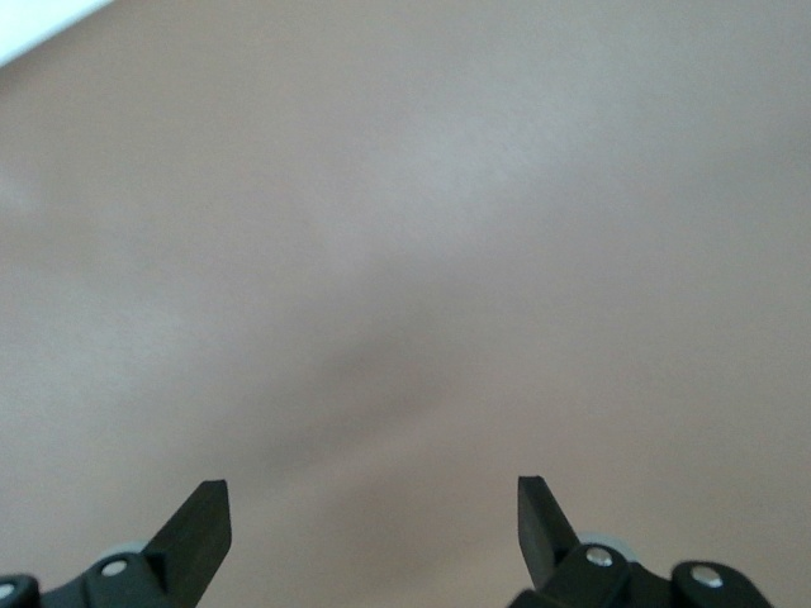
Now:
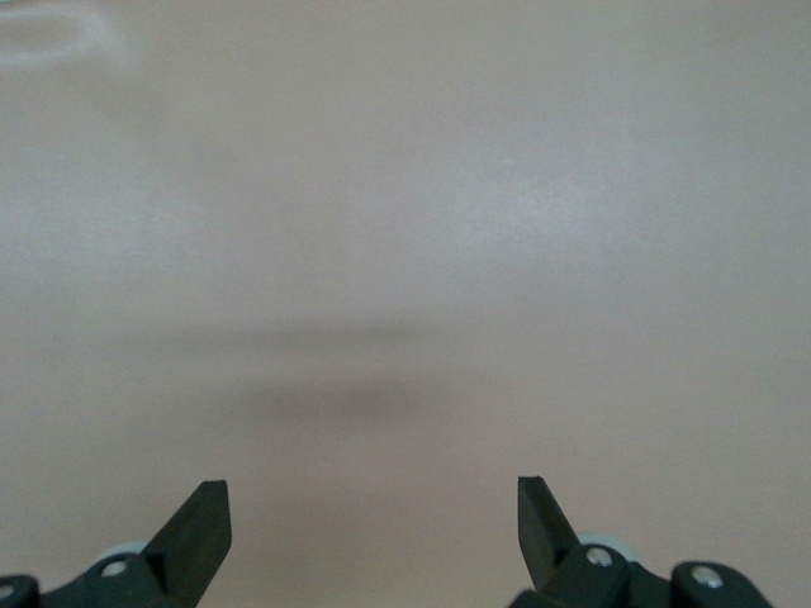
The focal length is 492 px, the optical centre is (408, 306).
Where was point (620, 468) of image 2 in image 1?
[730, 389]
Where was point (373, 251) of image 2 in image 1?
[374, 285]
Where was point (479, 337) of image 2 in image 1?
[525, 323]
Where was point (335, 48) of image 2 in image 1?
[234, 90]
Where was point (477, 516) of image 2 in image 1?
[603, 502]
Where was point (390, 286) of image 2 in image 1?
[409, 313]
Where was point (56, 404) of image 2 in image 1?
hidden
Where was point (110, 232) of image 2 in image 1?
[97, 388]
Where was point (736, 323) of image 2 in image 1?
[792, 185]
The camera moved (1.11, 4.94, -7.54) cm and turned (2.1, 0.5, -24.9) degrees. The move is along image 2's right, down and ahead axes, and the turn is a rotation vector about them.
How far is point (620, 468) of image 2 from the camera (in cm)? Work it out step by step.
Match in image 1: (730, 389)
Lens distortion: small
Corrected for the turn = (730, 389) rotated by (-2.1, -0.5, 24.9) degrees = (659, 535)
Shift in y = 535 - 468 = 67 px
Pixels from centre = 535 - 306 = 229 px
Depth = (focal length * move down - pixels from centre * move ahead) / shift = (492 * 4.94 - 229 * (-7.54)) / 67 = (2430.48 - (-1726.66)) / 67 = 4157.14 / 67 = 62.0 cm
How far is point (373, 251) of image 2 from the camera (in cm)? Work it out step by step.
Match in image 1: (374, 285)
Lens distortion: small
Corrected for the turn = (374, 285) rotated by (-2.1, -0.5, 24.9) degrees = (378, 289)
Shift in y = 289 - 251 = 38 px
Pixels from centre = 289 - 306 = -17 px
Depth = (focal length * move down - pixels from centre * move ahead) / shift = (492 * 4.94 - (-17) * (-7.54)) / 38 = (2430.48 - 128.18) / 38 = 2302.3 / 38 = 60.6 cm
